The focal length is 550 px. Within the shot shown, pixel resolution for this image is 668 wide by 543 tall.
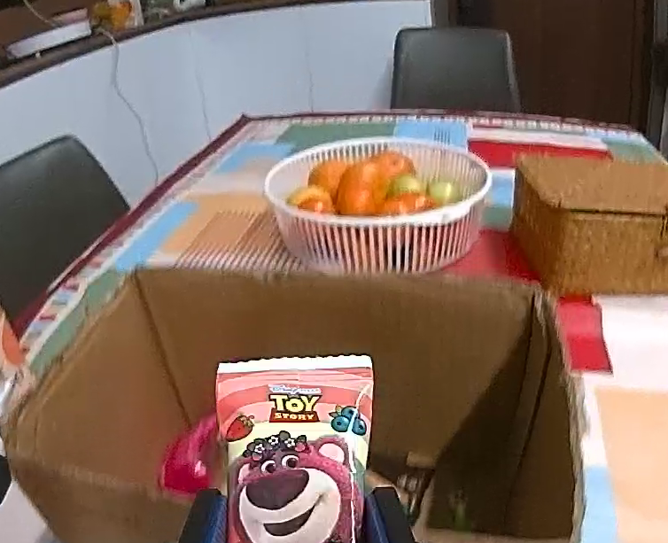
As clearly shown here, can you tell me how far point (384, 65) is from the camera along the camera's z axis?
6.039ft

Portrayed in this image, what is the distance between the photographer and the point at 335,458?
0.117 metres

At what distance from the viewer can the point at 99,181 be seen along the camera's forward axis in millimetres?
964

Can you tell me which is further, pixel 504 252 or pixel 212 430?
pixel 504 252

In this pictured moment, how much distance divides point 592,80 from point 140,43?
5.947 feet

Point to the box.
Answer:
(554,456)

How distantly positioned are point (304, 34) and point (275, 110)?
314 mm

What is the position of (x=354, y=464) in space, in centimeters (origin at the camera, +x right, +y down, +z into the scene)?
(0.5, 4.3, 11.7)

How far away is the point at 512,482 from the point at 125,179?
4.901 ft

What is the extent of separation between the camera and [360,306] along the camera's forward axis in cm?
28.1

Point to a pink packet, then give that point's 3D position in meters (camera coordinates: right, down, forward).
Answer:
[190,461], at (-0.085, 0.112, 0.303)

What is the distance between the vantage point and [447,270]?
555mm

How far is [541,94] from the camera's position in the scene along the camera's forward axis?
2207 millimetres

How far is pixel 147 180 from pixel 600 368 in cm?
152.8

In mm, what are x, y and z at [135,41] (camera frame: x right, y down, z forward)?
(-603, -747, 1537)

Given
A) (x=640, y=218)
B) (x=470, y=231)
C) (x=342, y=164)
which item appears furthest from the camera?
(x=342, y=164)

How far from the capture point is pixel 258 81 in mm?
1955

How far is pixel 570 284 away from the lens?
494 mm
